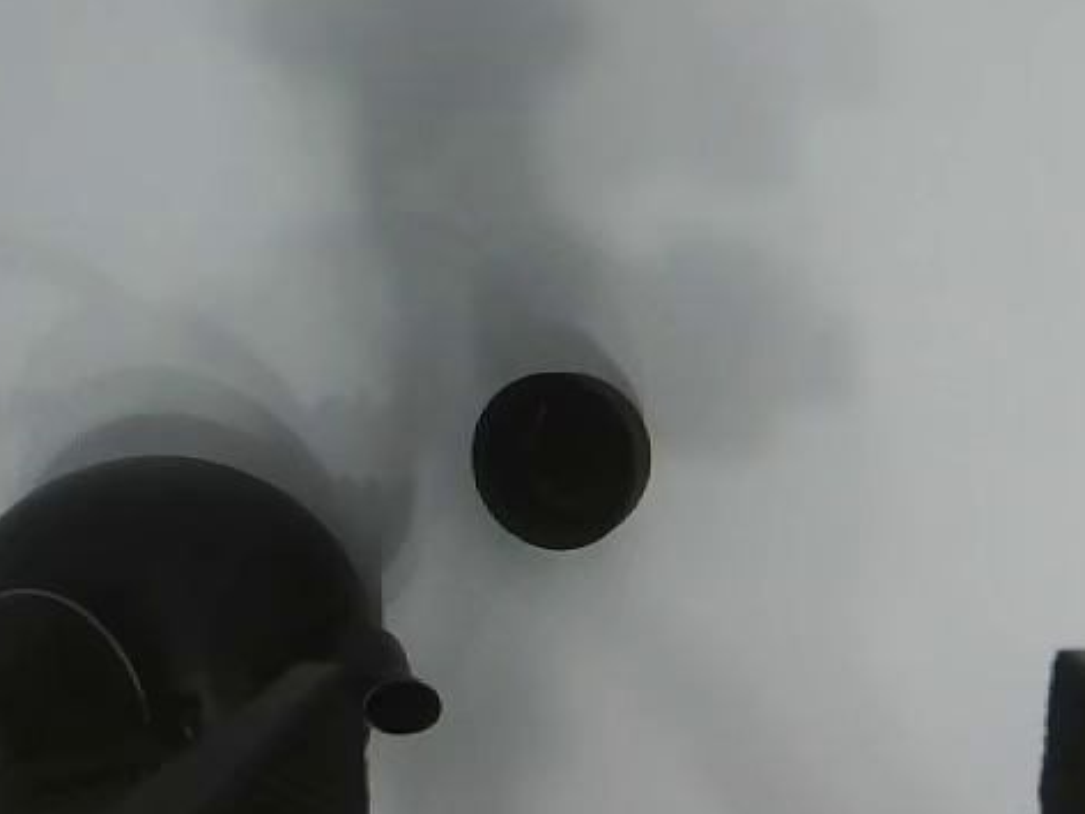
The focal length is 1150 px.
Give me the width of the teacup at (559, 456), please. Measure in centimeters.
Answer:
Maybe 4.9 centimeters.
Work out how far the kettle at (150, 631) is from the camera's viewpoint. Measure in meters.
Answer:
Roughly 0.276 meters from the viewpoint.
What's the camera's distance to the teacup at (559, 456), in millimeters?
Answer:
324 millimeters, roughly.
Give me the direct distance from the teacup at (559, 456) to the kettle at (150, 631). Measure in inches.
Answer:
It's about 4.4 inches.
